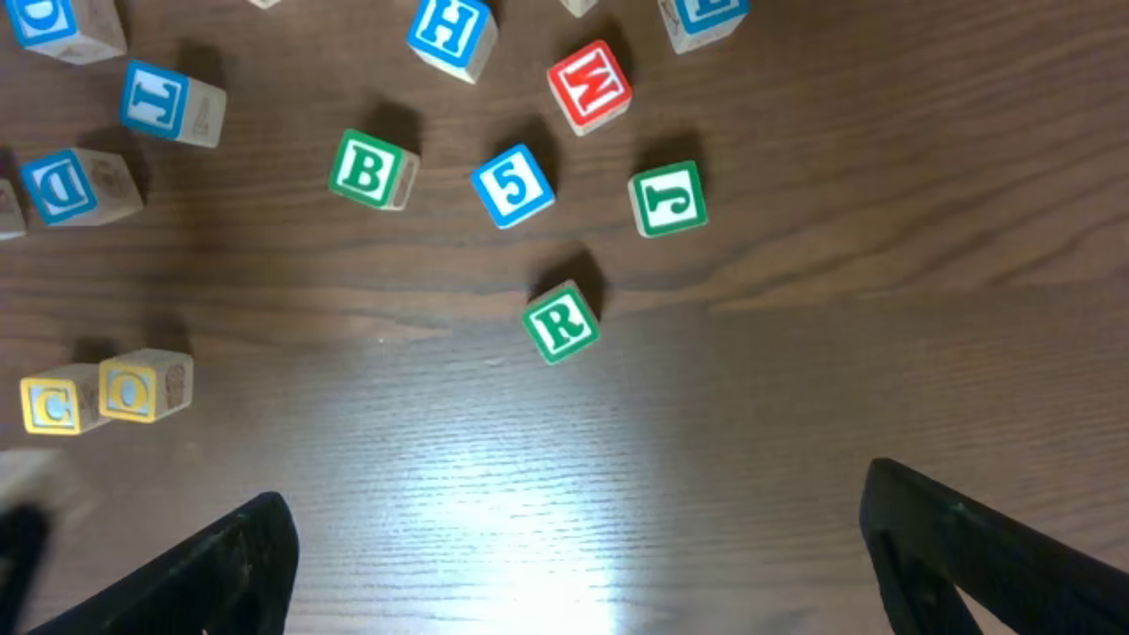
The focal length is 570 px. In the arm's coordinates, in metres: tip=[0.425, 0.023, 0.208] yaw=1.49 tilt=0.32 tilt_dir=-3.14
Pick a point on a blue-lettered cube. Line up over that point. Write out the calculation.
Blue-lettered cube: pixel (512, 184)
Where the gripper would land: (571, 344)
Offset right in the image ~ -0.028 m
Offset up in the image ~ 0.077 m
Image right, in the arm's axes = (cos(yaw), sin(yaw)) = (cos(1.49), sin(1.49)) = (0.081, 0.997)
Image up, in the arm's axes = (-sin(yaw), cos(yaw)) = (-0.997, 0.081)
Move = offset right * image right + offset up * image up = -0.028 * (0.081, 0.997) + 0.077 * (-0.997, 0.081) = (-0.079, -0.022) m
Goal = tip + move = (0.425, 0.023) + (-0.079, -0.022) = (0.346, 0.001) m
Distance to move = sqrt((-0.079)**2 + (-0.022)**2) = 0.082 m
Lined up to begin with (within 0.02 m)? 0.082 >= 0.02, so no
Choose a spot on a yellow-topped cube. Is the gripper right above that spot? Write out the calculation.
Yellow-topped cube: pixel (57, 390)
Where the gripper would land: (571, 344)
Offset right in the image ~ -0.267 m
Offset up in the image ~ -0.028 m
Image right, in the arm's axes = (cos(yaw), sin(yaw)) = (cos(1.49), sin(1.49)) = (0.081, 0.997)
Image up, in the arm's axes = (-sin(yaw), cos(yaw)) = (-0.997, 0.081)
Move = offset right * image right + offset up * image up = -0.267 * (0.081, 0.997) + (-0.028) * (-0.997, 0.081) = (0.006, -0.268) m
Goal = tip + move = (0.425, 0.023) + (0.006, -0.268) = (0.431, -0.245) m
Distance to move = sqrt(0.006**2 + (-0.268)**2) = 0.268 m
Lined up (within 0.02 m)? 0.268 >= 0.02, so no
